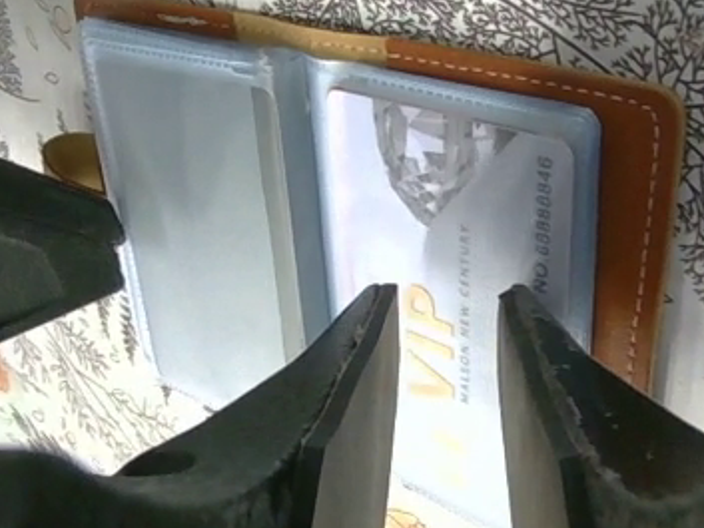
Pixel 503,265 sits 0.15 metres from the camera.
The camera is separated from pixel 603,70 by 0.13 metres.
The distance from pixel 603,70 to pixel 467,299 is 0.05 metres.
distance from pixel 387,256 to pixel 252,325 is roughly 0.04 metres
